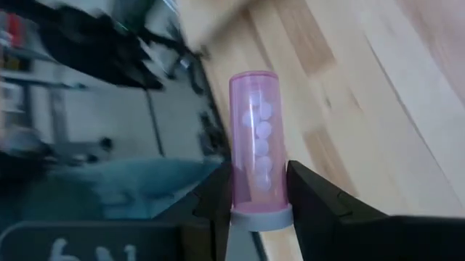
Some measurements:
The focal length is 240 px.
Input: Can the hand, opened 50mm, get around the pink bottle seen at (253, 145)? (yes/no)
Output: Yes
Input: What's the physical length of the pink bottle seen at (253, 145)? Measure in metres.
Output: 0.065m, roughly.
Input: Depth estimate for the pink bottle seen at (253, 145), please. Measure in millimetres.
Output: Depth: 93mm.
